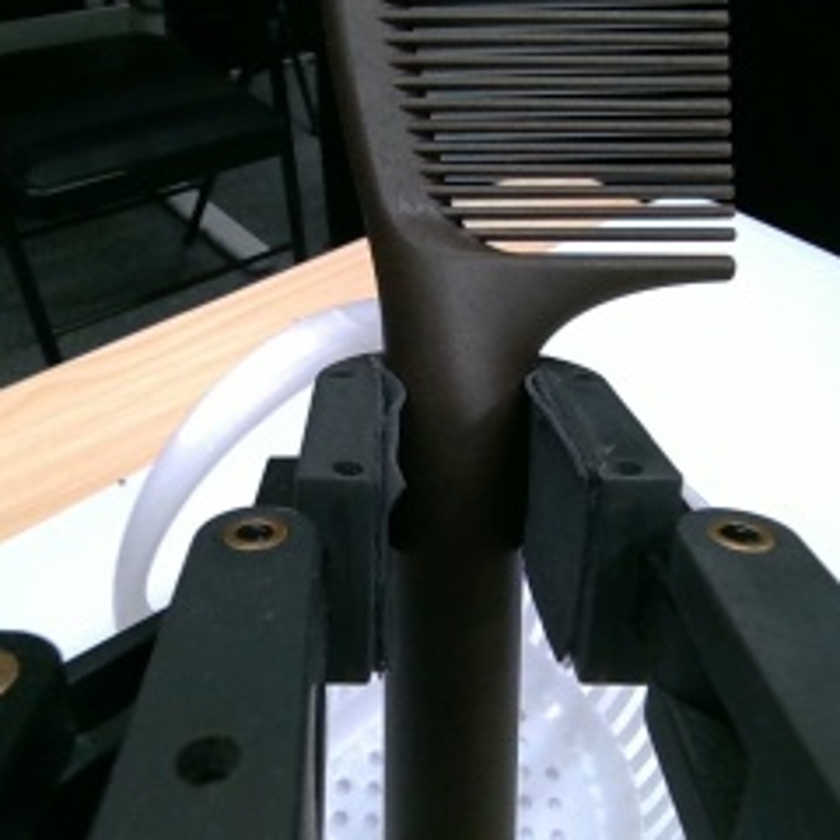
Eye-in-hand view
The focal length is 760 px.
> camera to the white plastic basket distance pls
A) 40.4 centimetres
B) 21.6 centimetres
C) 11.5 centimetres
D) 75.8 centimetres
B
